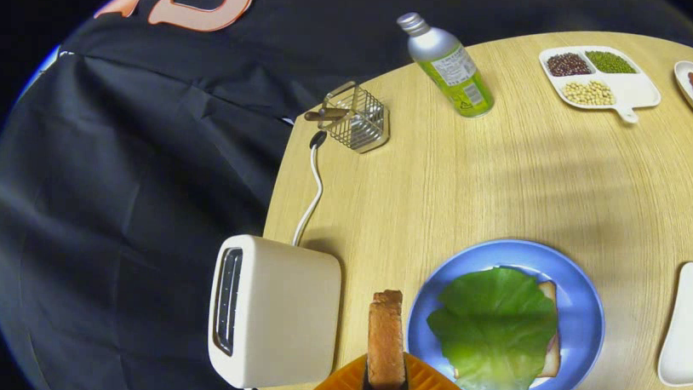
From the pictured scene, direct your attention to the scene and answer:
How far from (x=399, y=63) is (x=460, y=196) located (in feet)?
1.716

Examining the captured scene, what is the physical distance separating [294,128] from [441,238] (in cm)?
63.4

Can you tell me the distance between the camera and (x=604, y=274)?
0.171 meters

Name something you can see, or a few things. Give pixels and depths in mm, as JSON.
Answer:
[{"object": "plate", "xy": [584, 300], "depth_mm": 164}]

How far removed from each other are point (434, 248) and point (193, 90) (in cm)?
101.3

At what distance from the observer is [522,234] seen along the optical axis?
256mm

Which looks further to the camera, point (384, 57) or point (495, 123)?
point (384, 57)

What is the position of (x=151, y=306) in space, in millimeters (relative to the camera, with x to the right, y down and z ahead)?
(-583, 321, 596)

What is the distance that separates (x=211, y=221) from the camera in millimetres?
883

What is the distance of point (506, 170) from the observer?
302 mm

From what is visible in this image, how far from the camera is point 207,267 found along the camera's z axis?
794 mm

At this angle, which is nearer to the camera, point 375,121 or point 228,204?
point 375,121

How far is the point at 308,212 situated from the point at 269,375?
1.131ft

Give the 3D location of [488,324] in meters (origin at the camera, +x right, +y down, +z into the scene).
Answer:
(0.136, 0.140, 0.215)

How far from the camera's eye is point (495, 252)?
0.247 m

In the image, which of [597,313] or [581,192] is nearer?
[597,313]

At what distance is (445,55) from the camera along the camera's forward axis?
0.889 feet

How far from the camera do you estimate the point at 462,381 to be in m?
0.209
